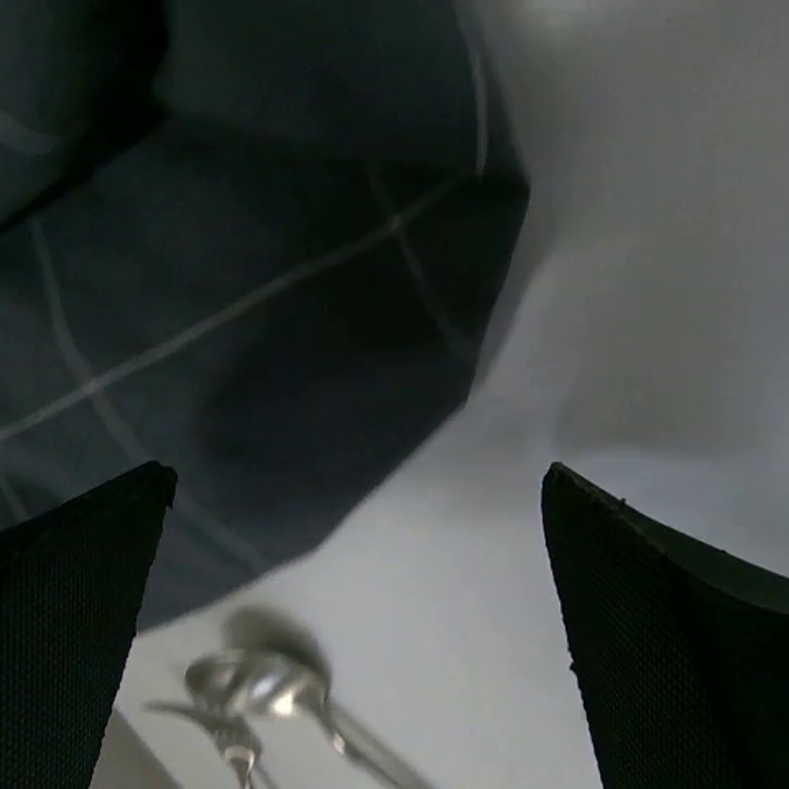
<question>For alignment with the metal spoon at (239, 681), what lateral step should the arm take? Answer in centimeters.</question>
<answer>The side-to-side move that centers the gripper on the metal spoon at (239, 681) is 4.9 centimeters left.</answer>
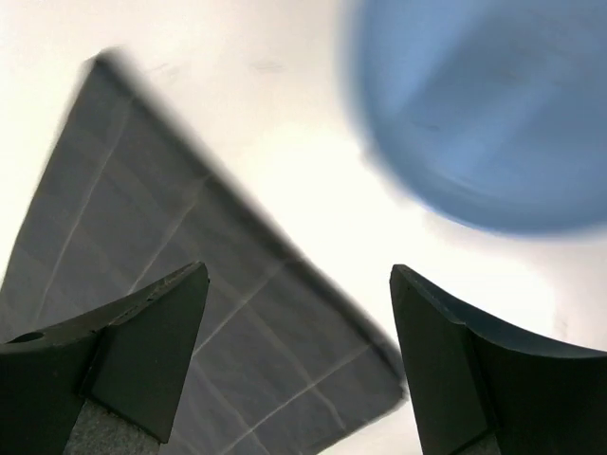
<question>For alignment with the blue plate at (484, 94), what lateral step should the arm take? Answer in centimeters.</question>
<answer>The side-to-side move that centers the gripper on the blue plate at (484, 94) is 10.4 centimeters right.</answer>
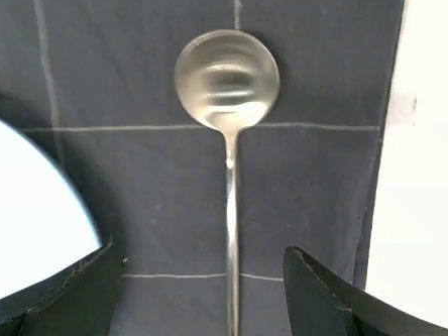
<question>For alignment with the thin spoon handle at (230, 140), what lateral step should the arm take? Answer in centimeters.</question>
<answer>The side-to-side move that centers the gripper on the thin spoon handle at (230, 140) is 1.3 centimeters right.</answer>
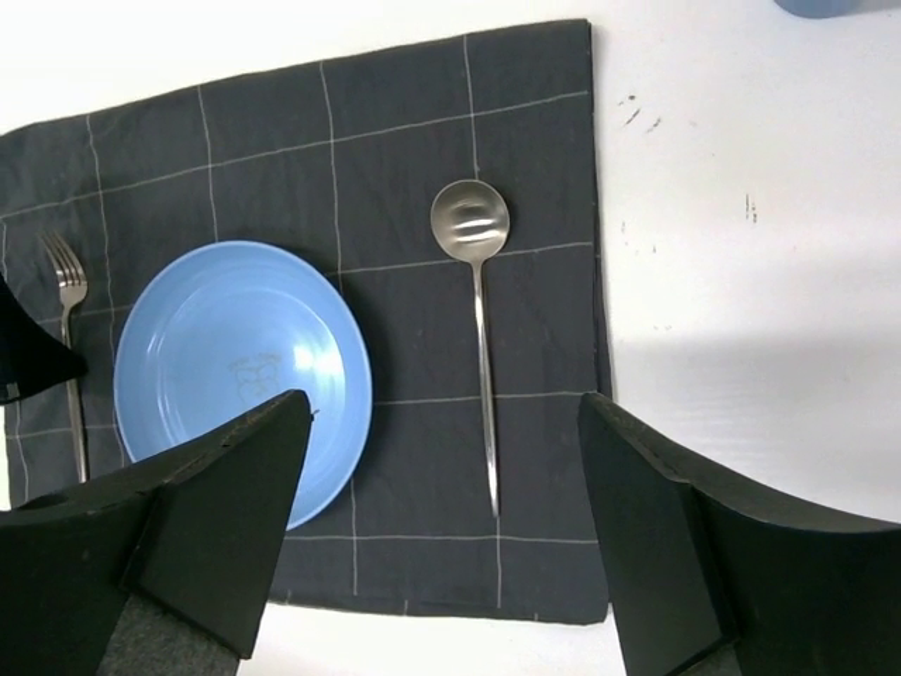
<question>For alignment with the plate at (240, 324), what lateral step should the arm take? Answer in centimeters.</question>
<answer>The side-to-side move that centers the gripper on the plate at (240, 324) is 15.5 centimeters left.</answer>
